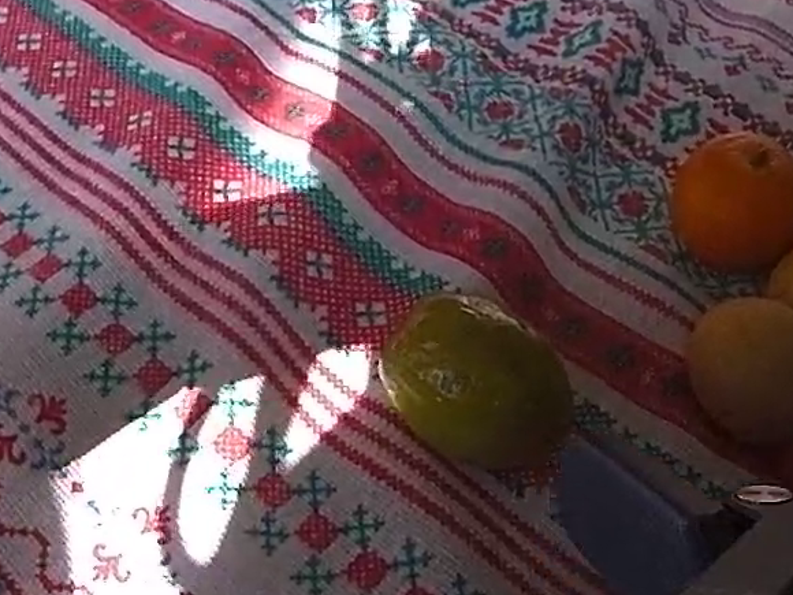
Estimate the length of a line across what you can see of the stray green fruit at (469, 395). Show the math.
True size ≈ 2.6 cm
Edges: (430, 446), (526, 325)
Apparent size = √((526 − 430)² + (446 − 325)²) = 154 px
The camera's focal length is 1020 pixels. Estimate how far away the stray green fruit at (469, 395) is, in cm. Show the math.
Distance from the camera = focal length × true size ÷ apparent size = 1020 × 2.6 ÷ 154 = 17.2 cm
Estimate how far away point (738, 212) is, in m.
0.196
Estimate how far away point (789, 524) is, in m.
0.089
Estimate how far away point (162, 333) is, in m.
0.197
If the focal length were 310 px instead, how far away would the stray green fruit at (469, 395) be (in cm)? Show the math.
Distance from the camera = focal length × true size ÷ apparent size = 310 × 2.6 ÷ 154 = 5.2 cm
